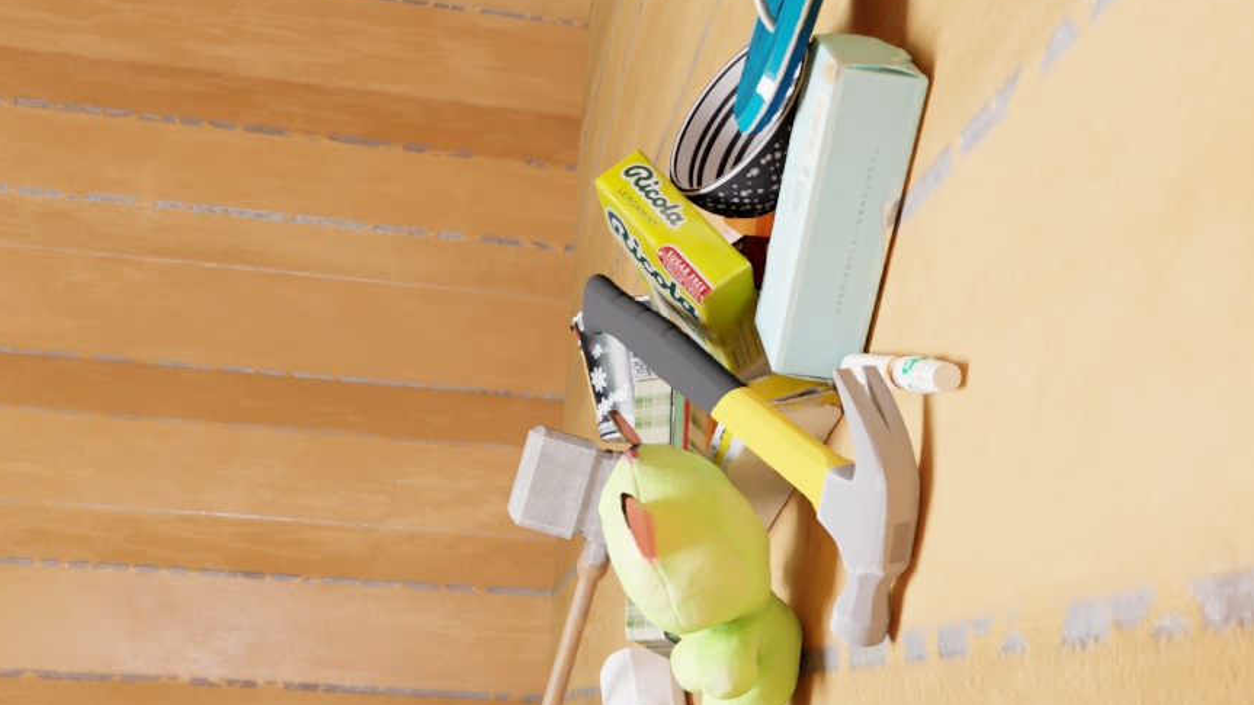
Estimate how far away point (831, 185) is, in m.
0.70
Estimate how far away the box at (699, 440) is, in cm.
99.9
